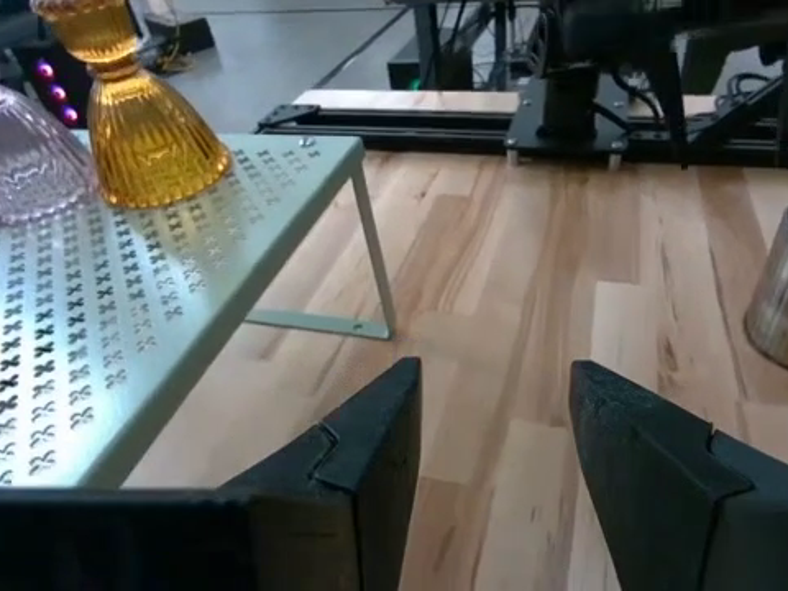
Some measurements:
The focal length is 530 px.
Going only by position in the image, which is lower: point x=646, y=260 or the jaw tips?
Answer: In the image, the jaw tips appear lower than point x=646, y=260.
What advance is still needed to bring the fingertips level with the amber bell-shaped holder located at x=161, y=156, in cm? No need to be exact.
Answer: 17 cm from the fingertips.
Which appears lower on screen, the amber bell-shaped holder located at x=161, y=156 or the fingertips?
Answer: In the picture, the fingertips appear lower than the amber bell-shaped holder located at x=161, y=156.
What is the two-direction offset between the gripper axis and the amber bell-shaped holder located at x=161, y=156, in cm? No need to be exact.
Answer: Move the gripper 15 cm to the left and 3 cm up.
